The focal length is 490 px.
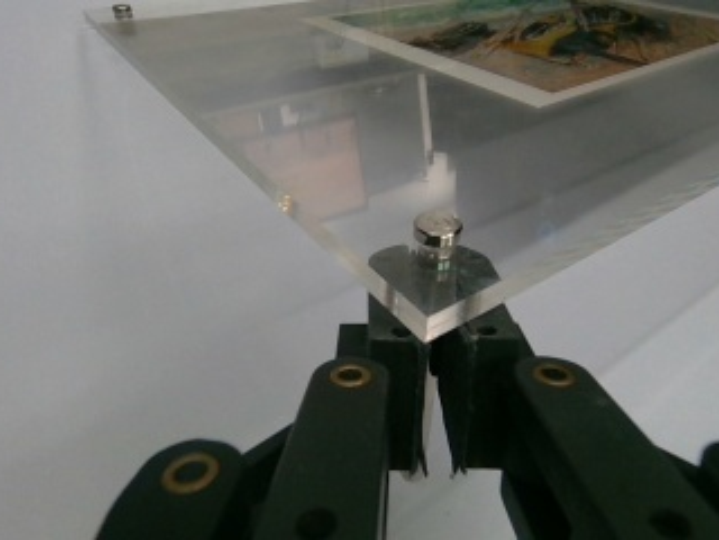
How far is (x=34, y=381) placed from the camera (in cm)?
12.5

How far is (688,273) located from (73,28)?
282 millimetres

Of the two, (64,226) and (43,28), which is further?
(43,28)

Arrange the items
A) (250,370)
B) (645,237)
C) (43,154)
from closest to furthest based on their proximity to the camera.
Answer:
(250,370) < (43,154) < (645,237)

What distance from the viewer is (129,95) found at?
7.76 inches

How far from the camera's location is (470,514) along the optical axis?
0.12m

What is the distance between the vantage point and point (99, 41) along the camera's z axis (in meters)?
0.22

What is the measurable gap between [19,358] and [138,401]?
33mm

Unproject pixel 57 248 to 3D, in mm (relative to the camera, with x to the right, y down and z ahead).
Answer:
(-92, -7, 149)

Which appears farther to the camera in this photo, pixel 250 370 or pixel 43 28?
pixel 43 28

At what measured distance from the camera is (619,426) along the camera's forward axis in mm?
61

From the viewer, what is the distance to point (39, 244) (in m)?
0.15

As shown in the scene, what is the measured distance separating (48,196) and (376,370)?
0.14 meters

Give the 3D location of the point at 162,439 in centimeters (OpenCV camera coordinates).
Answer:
(-4.8, 4.2, 12.1)

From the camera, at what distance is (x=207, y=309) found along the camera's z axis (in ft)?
0.47

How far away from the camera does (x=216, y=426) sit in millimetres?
125
